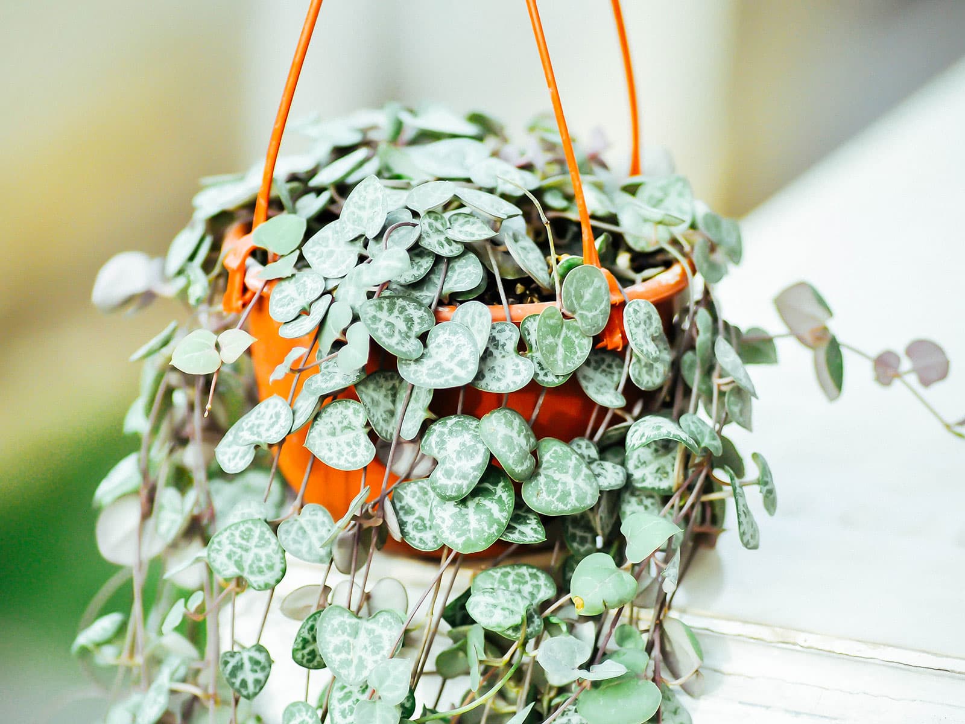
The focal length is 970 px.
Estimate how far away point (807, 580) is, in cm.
30.0
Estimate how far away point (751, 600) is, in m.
0.291
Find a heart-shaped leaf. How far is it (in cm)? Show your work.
Location: (476, 514)
Endpoints: (444, 543), (511, 482)
Size in the image = sqrt((511 - 444)^2 + (543 - 482)^2) = 91 px
Physical size: about 2.1 cm
Distance = focal length * physical size / size in the image = 970 * 2.1 / 91 = 22.4 cm
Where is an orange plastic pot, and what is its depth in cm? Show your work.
Location: (477, 403)
Endpoints: (284, 446), (666, 323)
Size in the image = sqrt((666 - 284)^2 + (446 - 323)^2) = 401 px
Physical size: about 11.2 cm
Distance = focal length * physical size / size in the image = 970 * 11.2 / 401 = 27.1 cm
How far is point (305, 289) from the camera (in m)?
0.251
